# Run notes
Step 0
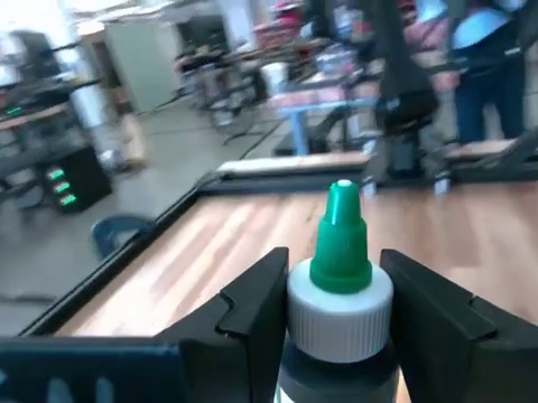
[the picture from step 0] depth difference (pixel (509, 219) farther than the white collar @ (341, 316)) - 34.5 centimetres.
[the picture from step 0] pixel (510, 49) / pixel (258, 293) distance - 163.4 centimetres.
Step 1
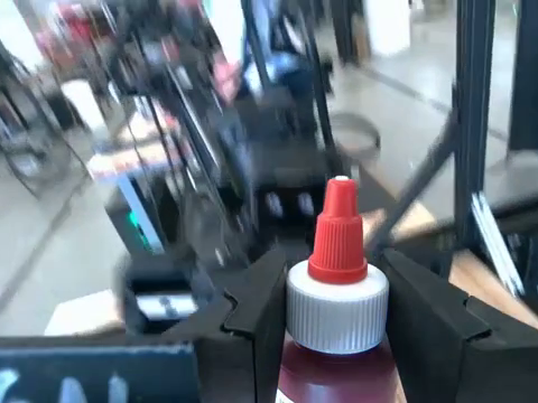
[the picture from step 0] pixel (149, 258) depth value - 53.1 centimetres.
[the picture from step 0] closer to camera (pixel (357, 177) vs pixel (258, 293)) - Pixel (258, 293).
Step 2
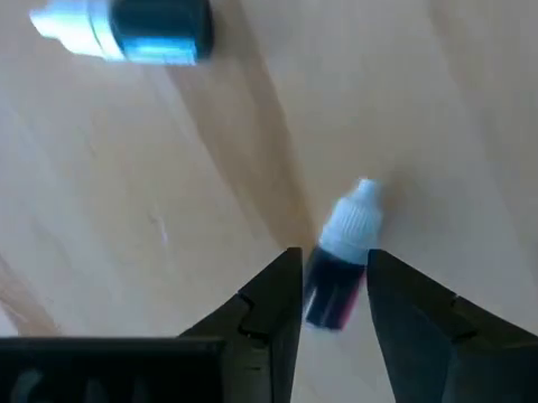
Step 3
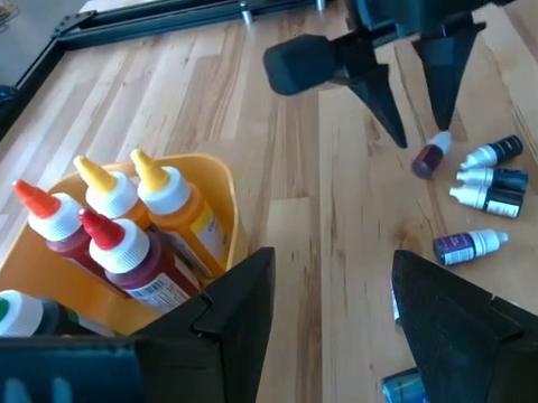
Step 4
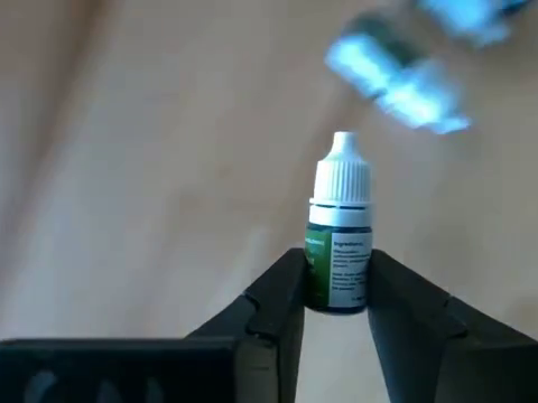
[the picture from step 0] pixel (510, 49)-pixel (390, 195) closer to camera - Pixel (390, 195).
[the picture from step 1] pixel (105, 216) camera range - 303.3 centimetres.
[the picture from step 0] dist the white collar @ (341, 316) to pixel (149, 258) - 49.3 centimetres.
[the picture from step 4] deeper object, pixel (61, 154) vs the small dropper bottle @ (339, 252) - Pixel (61, 154).
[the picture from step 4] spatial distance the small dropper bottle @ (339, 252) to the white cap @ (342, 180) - 1.8 centimetres.
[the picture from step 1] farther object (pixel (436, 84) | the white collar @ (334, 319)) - Pixel (436, 84).
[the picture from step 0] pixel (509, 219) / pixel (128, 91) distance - 516.1 centimetres.
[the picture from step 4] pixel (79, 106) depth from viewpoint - 14.1 centimetres.
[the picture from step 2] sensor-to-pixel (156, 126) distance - 12.3 centimetres.
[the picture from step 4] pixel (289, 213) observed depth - 13.5 centimetres.
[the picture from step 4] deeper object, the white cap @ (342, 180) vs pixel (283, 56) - Pixel (283, 56).
